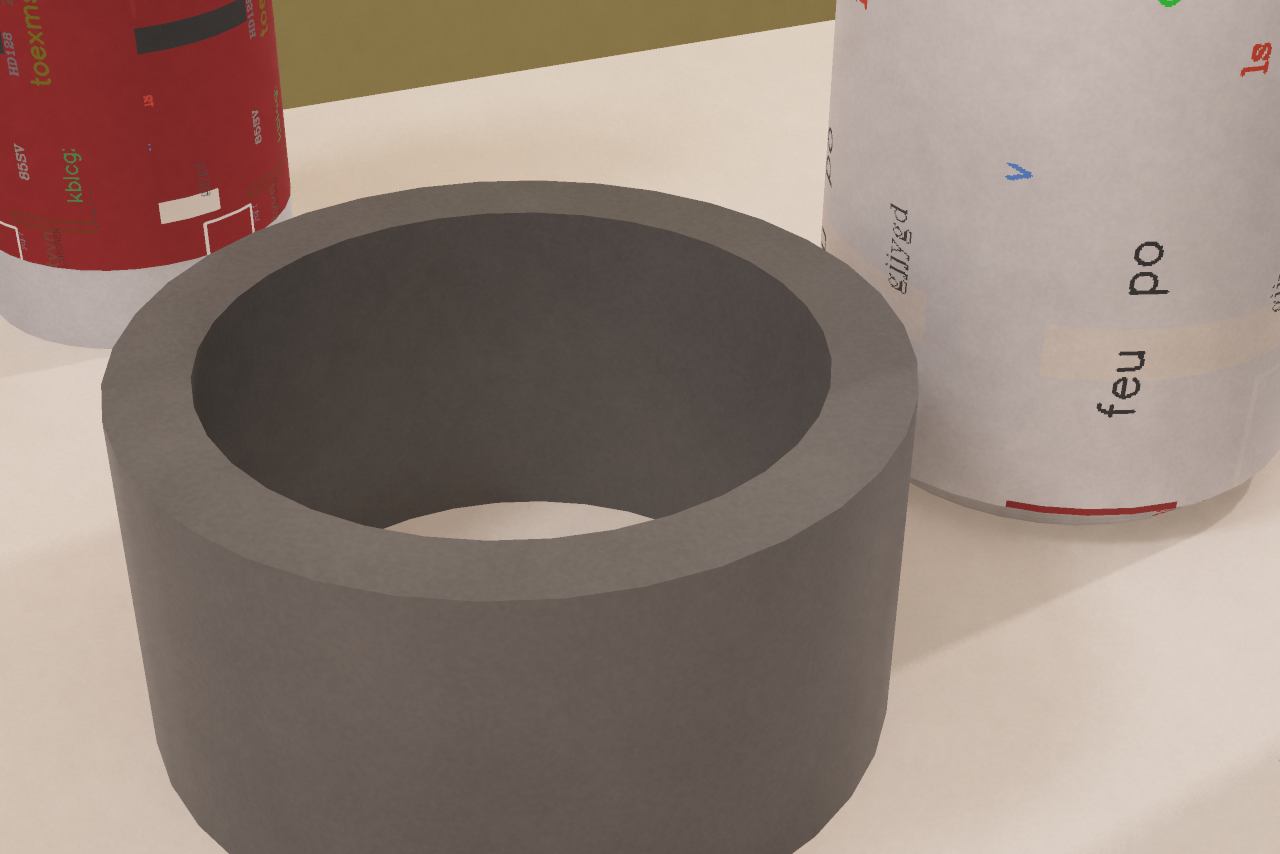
More than 130 millimetres between the camera and the spot at pixel <273, 387>?
Answer: yes
I need to know: is the spot at pixel <1257, 227> over 200 millimetres from the camera?
Answer: yes
depth from camera for the spot at pixel <1189, 353>
Use mm. No need to be exact. Answer in a sentence.
Answer: The distance between the lens and the spot at pixel <1189, 353> is 262 millimetres.
Estimate, in the real 3D scene, the distance from the spot at pixel <273, 387> to the spot at pixel <1189, 353>. Use mm. No need to be exact. Answer in a sentence.
Answer: In the real scene, the spot at pixel <273, 387> and the spot at pixel <1189, 353> are separated by 124 millimetres, point to point.
How far does the spot at pixel <941, 312> lie from the point of view of this shot (mm)? No need to be exact. Answer in a sentence.
Answer: Relative to the camera, the spot at pixel <941, 312> sits at a depth of 266 millimetres.
